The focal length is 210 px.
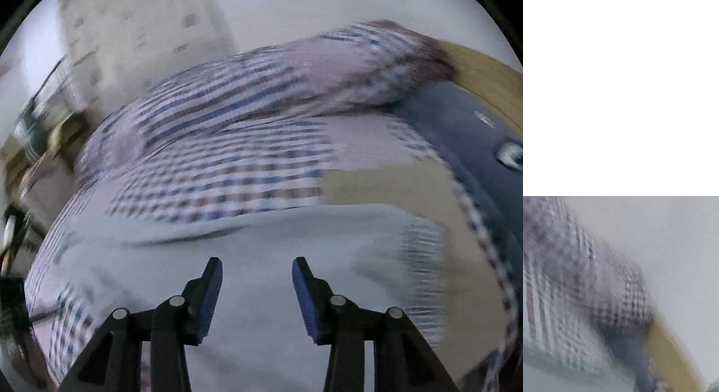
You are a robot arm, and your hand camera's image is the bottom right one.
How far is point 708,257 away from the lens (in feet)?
5.768

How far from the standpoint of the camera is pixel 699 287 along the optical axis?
1.607 metres

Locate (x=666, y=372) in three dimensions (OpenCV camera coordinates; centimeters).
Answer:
(30.0, 48.0, 122.7)

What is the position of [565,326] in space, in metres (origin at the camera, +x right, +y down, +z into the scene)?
(-0.184, 0.108, 0.661)

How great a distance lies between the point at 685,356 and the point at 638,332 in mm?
348

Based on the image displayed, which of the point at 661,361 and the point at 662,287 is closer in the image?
the point at 661,361

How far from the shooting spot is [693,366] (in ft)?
4.009

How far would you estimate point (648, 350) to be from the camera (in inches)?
49.36

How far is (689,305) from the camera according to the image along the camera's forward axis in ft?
5.057

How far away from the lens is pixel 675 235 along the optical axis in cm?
160.3

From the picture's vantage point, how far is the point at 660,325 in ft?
4.786

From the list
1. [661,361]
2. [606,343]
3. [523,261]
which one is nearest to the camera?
[523,261]

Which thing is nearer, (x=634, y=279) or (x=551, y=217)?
(x=551, y=217)

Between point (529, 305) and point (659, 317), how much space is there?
1.165 m

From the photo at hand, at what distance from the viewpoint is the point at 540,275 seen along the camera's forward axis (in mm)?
779

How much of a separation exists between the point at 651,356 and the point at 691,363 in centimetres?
27.9

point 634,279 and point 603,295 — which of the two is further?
point 634,279

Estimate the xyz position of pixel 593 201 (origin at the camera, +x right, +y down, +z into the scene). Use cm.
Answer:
(-14.4, -57.9, 117.8)

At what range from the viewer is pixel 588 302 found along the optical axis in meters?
0.974

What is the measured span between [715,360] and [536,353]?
1.198 meters

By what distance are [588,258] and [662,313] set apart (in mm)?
883

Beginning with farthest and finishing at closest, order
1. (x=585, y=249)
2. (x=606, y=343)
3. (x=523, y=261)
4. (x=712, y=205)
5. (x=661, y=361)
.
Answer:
(x=712, y=205)
(x=661, y=361)
(x=606, y=343)
(x=585, y=249)
(x=523, y=261)

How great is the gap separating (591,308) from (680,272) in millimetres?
1051
